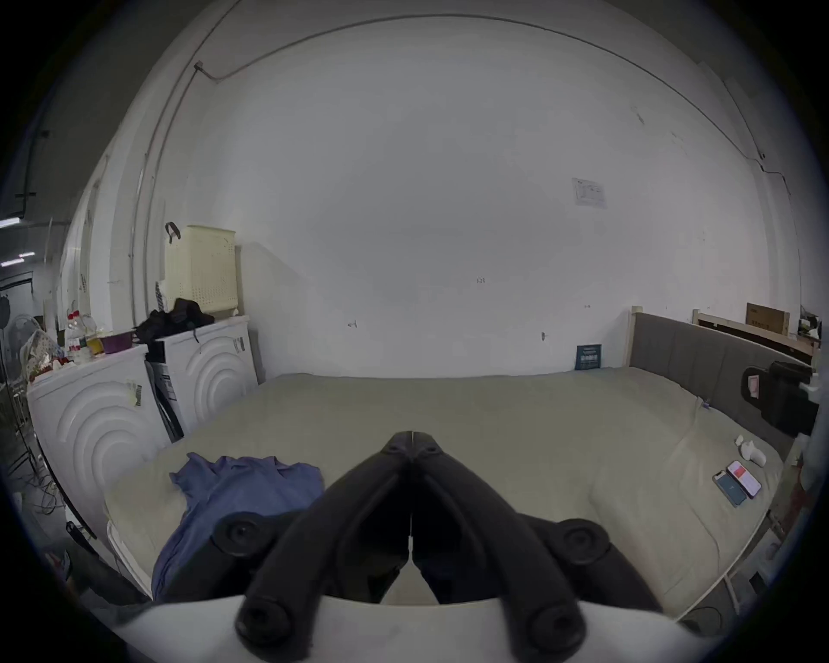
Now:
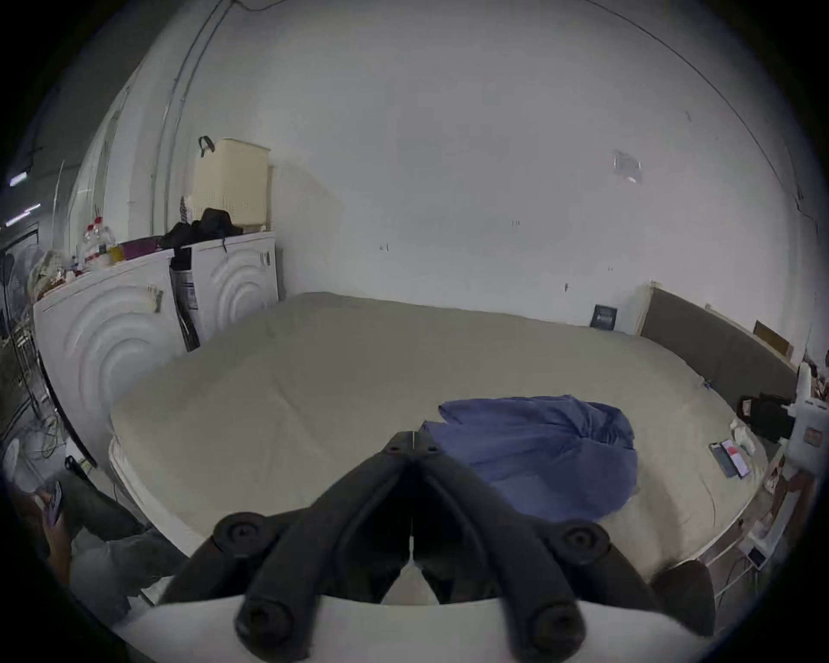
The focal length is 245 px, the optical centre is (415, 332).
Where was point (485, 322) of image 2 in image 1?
[461, 390]
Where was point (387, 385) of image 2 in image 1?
hidden
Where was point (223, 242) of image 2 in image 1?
[194, 334]
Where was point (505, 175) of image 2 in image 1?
[463, 232]
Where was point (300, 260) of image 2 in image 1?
[275, 341]
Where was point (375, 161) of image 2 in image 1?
[334, 237]
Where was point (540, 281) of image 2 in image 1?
[515, 335]
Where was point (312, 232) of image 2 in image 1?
[282, 314]
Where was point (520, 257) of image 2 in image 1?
[491, 315]
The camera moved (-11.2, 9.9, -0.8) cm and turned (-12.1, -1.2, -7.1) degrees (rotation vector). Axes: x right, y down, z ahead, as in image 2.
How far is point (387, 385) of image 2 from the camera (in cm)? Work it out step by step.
In image 1: hidden, so can't triangulate
Depth by eye: about 56.4 cm
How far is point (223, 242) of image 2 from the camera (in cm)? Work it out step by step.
In image 1: (194, 334)
Lens distortion: too large to triangulate
Depth by eye: about 75.3 cm
